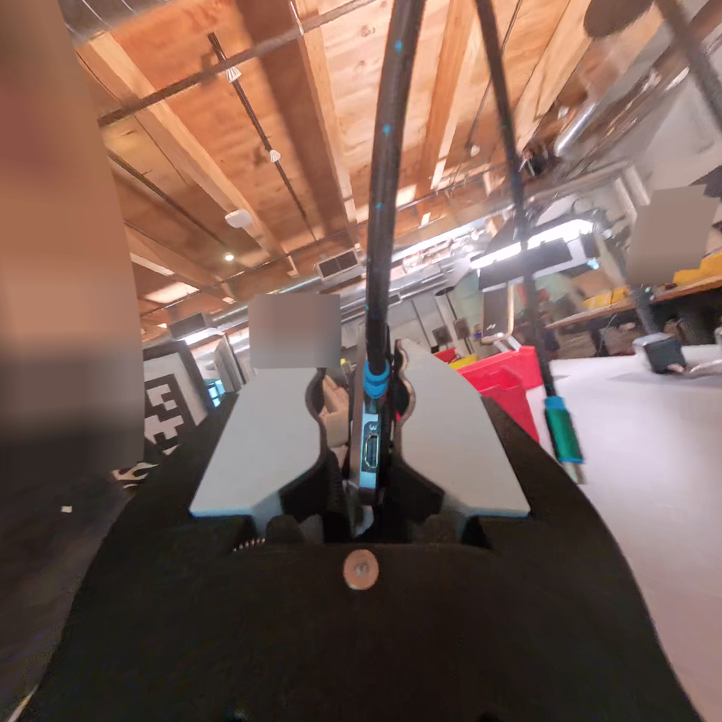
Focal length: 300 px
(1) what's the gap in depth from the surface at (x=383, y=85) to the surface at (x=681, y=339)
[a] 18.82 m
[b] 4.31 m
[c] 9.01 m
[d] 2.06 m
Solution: [d] 2.06 m
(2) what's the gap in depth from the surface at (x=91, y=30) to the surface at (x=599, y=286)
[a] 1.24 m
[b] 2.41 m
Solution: [a] 1.24 m
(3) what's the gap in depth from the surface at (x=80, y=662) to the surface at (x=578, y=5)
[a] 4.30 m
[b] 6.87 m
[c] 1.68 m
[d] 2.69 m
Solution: [d] 2.69 m
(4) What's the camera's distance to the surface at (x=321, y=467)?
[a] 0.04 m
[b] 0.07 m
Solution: [b] 0.07 m
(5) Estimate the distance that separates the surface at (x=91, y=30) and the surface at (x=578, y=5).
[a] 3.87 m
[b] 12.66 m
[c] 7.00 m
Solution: [a] 3.87 m
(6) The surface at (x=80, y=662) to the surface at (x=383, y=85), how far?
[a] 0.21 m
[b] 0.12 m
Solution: [b] 0.12 m
